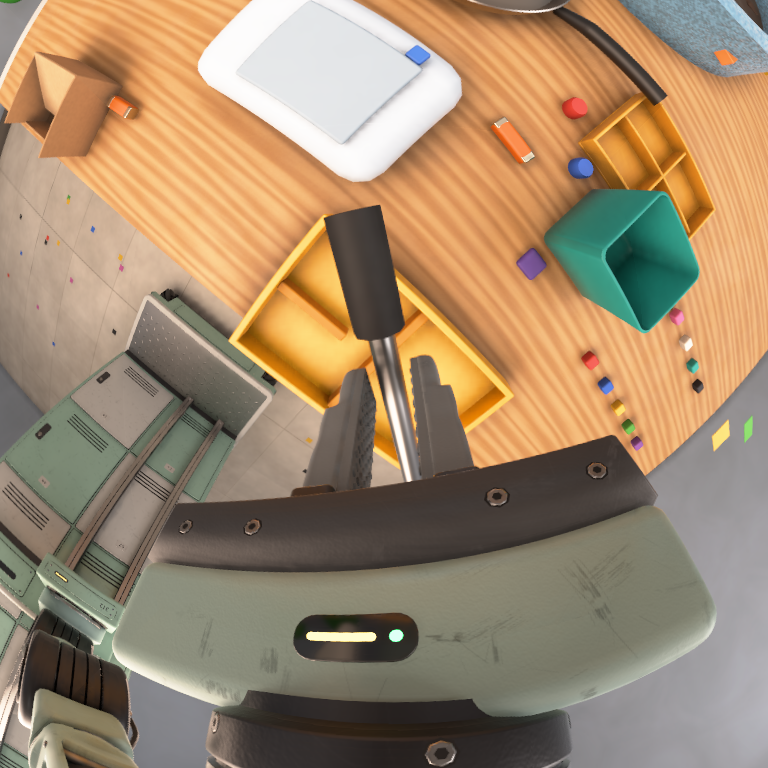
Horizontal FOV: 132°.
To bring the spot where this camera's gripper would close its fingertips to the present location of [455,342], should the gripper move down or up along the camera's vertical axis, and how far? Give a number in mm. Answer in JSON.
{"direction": "up", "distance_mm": 38}

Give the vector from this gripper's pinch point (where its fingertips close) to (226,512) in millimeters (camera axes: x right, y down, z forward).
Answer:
(-41, 32, -84)

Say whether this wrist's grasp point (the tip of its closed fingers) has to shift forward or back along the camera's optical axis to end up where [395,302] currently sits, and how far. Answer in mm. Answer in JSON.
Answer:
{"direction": "back", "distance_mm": 27}

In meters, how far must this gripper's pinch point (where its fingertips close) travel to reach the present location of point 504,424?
0.290

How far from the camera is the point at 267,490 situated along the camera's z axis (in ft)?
4.981

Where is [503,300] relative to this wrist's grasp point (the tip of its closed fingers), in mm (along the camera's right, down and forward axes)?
(119, -84, 166)

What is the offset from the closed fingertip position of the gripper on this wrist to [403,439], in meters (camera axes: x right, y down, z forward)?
(0.006, 0.029, 0.010)

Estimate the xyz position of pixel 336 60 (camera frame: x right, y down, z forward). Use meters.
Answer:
(-0.035, -0.240, 0.161)

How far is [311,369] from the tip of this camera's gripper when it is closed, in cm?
22.0

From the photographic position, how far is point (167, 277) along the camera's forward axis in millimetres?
999

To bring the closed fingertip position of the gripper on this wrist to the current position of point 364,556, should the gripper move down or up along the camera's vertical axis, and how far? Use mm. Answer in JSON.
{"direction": "down", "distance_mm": 31}

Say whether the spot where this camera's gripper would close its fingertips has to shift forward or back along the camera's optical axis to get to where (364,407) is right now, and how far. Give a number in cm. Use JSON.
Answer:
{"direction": "back", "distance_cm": 2.7}

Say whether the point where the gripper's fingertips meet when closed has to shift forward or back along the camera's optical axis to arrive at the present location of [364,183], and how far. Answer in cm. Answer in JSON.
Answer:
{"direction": "forward", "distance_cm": 11.4}

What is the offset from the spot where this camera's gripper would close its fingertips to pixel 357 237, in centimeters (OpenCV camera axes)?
(-1.3, -5.0, -4.5)

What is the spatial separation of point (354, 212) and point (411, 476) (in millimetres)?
135

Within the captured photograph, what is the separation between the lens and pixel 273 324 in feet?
1.083

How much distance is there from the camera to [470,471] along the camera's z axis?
64mm

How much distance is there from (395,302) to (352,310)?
0.67 inches

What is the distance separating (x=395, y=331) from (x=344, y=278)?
0.095ft

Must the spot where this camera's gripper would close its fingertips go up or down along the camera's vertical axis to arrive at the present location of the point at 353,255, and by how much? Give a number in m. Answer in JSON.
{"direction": "up", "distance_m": 0.044}
